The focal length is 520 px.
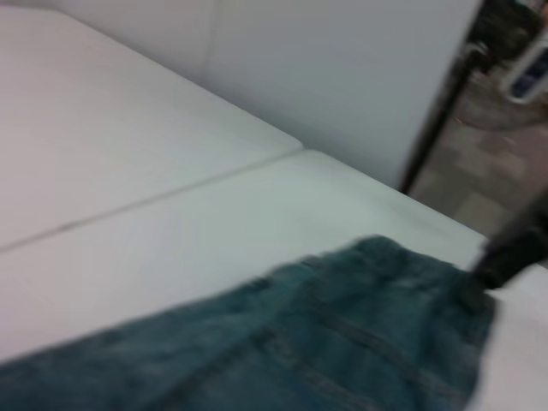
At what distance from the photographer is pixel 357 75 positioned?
0.816m

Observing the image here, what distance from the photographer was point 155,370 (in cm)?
32.4

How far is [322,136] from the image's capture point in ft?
2.853

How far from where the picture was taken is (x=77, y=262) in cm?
40.7

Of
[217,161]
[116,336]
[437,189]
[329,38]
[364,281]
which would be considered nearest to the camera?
[116,336]

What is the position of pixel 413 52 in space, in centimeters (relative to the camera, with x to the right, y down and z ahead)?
(21.4, -23.0, 77.0)

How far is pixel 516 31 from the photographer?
4.907 feet

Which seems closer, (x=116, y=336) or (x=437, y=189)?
(x=116, y=336)

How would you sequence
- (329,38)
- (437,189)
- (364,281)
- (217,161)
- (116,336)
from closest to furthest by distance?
(116,336) < (364,281) < (217,161) < (329,38) < (437,189)

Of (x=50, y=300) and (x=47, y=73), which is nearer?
(x=50, y=300)

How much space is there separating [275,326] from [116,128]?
0.378m

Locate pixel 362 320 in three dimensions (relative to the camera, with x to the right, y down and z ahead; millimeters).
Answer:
(78, 92, 430)

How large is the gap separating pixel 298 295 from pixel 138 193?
0.673ft

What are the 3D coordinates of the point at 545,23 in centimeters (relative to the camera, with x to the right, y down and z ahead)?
(77.0, -51.7, 146.3)

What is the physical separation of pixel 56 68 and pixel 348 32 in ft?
1.430

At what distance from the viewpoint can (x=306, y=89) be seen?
86.2cm

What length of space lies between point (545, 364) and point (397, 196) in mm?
323

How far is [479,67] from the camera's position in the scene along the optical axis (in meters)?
1.582

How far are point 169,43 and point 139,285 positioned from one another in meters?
0.674

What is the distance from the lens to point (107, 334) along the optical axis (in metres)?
0.336

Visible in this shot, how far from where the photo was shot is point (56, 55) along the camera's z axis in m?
0.818

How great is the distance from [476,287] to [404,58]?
394mm

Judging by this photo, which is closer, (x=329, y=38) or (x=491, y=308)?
(x=491, y=308)
